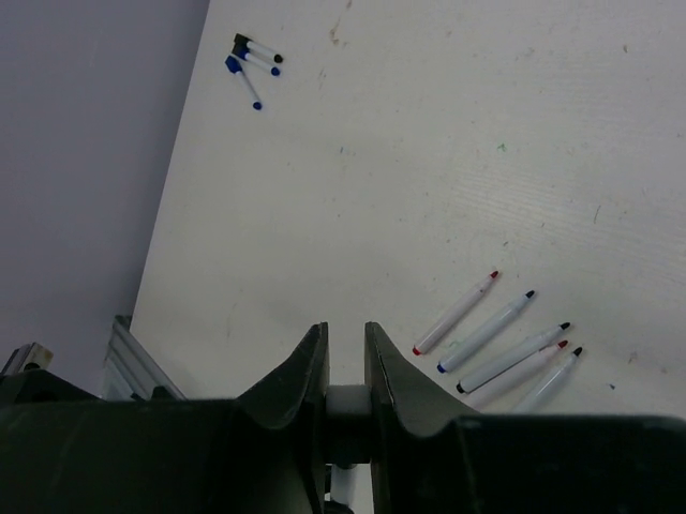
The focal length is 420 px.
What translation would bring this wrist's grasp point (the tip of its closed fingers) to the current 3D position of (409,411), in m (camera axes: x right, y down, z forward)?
(0.012, 0.009, -0.074)

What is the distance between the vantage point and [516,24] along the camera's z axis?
11.82 inches

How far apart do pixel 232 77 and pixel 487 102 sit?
376 mm

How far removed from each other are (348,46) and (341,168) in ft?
0.410

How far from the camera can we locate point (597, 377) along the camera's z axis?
0.804 feet

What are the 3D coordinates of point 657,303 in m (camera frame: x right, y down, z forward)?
(0.169, 0.022, 0.230)

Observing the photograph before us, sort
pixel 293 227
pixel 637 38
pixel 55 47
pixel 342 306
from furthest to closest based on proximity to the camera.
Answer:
pixel 55 47 → pixel 293 227 → pixel 342 306 → pixel 637 38

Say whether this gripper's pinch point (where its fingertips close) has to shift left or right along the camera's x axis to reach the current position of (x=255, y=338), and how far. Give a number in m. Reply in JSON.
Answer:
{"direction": "left", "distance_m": 0.103}

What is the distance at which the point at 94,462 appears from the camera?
31 millimetres

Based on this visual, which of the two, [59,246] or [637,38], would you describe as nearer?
[637,38]

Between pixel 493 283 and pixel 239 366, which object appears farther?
pixel 239 366

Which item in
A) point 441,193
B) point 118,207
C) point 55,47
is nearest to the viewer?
point 441,193

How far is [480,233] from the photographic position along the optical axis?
30.2 cm

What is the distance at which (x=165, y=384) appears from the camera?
0.575 meters

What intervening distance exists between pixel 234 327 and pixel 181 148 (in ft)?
1.003

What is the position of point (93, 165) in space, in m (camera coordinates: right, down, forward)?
(-0.378, -0.144, 0.612)

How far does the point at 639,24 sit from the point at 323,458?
0.301 meters

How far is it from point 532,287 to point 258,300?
29.1 cm

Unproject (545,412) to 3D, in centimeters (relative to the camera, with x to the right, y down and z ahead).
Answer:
(12.1, 9.3, 26.2)

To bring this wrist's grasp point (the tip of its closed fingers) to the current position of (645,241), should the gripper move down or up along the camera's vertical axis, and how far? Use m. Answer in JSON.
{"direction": "up", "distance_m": 0.030}

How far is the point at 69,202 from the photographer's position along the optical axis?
0.606 meters

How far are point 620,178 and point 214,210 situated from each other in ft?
1.471

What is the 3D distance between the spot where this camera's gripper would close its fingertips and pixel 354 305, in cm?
22.4

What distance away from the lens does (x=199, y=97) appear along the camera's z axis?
60.6cm

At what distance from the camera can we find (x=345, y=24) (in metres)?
0.419

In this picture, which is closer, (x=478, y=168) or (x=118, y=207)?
(x=478, y=168)

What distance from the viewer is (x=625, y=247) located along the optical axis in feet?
0.796
